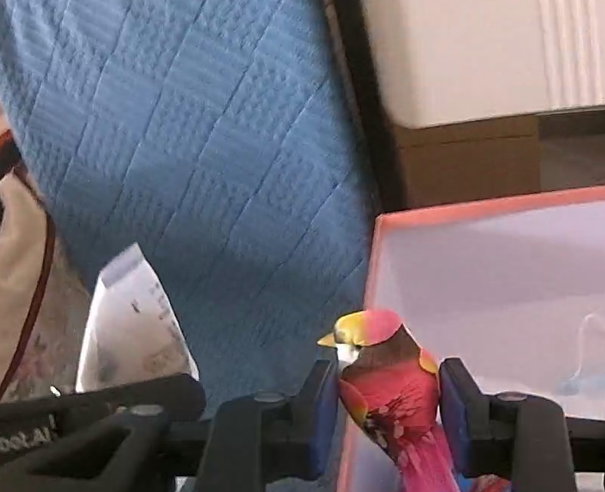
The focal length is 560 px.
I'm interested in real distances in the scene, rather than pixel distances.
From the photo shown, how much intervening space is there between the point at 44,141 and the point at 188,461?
1.696 ft

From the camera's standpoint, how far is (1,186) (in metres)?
0.577

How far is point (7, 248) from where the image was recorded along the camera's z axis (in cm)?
53.9

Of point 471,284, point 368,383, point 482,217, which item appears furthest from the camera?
point 471,284

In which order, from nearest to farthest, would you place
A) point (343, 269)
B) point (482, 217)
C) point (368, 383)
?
1. point (368, 383)
2. point (482, 217)
3. point (343, 269)

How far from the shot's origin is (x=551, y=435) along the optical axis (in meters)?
0.076

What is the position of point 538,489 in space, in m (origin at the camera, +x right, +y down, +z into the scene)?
(0.029, 0.032, 0.062)

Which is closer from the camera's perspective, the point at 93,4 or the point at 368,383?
the point at 368,383

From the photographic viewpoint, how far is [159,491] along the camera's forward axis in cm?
7.9

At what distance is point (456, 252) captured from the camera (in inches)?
17.59

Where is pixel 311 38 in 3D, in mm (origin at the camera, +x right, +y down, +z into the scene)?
(4, -152, 390)

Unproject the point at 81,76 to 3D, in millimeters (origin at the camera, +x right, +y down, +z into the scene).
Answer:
(-209, -153, 472)

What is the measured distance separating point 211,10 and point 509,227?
0.964 ft

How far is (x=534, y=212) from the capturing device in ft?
1.345

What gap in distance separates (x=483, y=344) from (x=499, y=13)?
0.271 m

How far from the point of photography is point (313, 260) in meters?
0.523

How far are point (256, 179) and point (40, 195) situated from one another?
0.292 meters

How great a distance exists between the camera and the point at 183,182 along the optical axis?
0.512m

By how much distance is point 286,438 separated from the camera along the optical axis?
3.50 inches

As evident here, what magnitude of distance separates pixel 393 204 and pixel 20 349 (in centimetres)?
39.8

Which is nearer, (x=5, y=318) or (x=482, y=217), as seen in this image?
(x=482, y=217)

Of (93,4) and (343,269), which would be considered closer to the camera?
(93,4)

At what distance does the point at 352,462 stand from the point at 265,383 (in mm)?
219
